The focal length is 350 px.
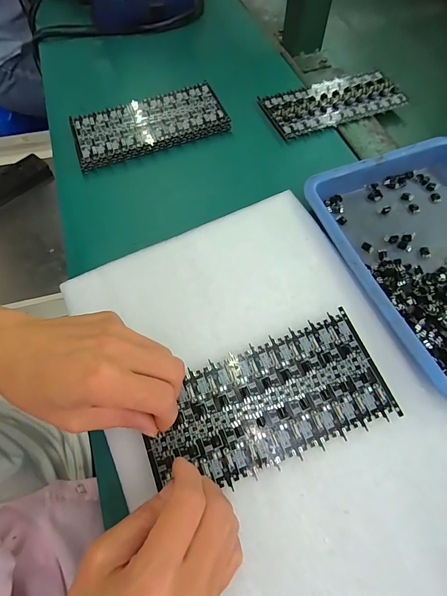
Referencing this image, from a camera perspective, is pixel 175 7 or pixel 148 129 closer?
pixel 148 129

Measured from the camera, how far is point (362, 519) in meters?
0.206

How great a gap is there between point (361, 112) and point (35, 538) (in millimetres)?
522

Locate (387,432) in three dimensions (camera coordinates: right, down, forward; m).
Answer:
(0.107, 0.088, 0.225)

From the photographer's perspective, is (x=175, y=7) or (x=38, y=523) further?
(x=175, y=7)

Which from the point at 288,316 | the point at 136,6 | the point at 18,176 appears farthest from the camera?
the point at 18,176

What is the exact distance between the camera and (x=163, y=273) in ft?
0.945

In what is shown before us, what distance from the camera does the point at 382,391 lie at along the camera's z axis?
23.5 centimetres

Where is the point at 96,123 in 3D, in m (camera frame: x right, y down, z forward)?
(-0.142, -0.194, 0.385)

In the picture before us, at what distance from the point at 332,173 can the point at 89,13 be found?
17.69 inches

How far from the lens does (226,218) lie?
310 mm

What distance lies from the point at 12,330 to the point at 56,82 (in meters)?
0.490

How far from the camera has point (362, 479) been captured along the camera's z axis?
0.705 ft

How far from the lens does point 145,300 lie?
0.910ft

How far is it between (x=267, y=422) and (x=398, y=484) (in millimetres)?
86

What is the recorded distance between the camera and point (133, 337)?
0.675ft

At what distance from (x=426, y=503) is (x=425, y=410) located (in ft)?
0.182

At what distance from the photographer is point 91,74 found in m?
0.502

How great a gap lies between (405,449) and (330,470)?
50 millimetres

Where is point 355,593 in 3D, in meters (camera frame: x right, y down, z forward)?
(0.073, 0.163, 0.191)

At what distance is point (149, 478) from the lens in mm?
222

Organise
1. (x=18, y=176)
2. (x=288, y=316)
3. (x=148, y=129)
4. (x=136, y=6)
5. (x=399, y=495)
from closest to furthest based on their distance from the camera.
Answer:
(x=399, y=495), (x=288, y=316), (x=148, y=129), (x=136, y=6), (x=18, y=176)

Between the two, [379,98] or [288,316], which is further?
[379,98]
